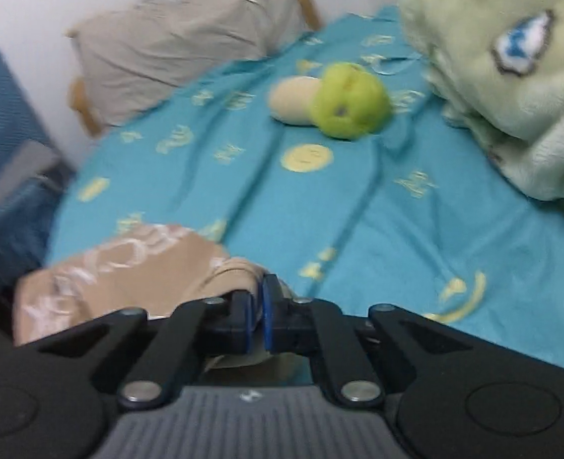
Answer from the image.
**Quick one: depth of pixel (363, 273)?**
From the viewpoint of this photo, pixel (363, 273) is 32.4 cm away.

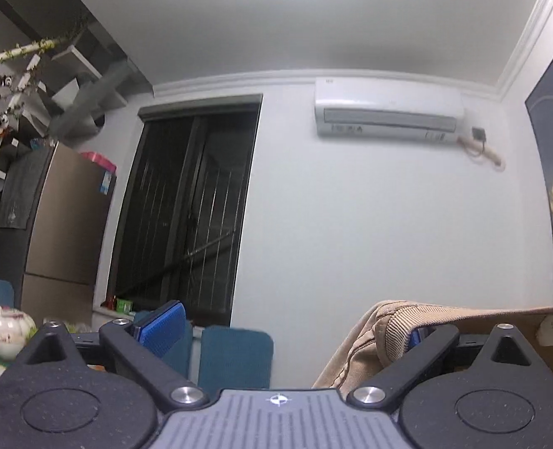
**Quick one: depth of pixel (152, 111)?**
From the viewpoint of this photo, pixel (152, 111) is 199.9 cm away.

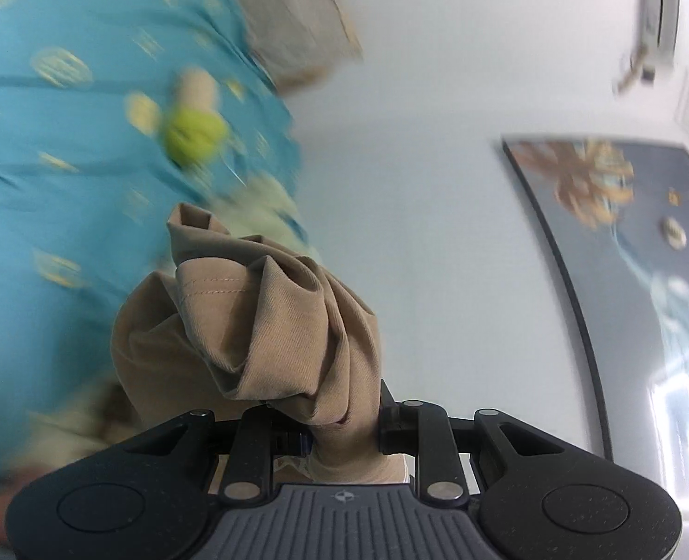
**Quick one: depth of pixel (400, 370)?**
From the viewpoint of this photo, pixel (400, 370) is 74.1 cm away.

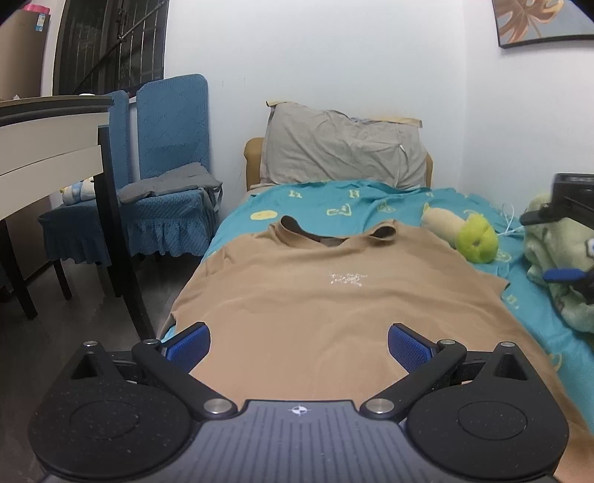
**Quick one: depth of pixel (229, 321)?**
From the viewpoint of this photo, pixel (229, 321) is 31.3 cm away.

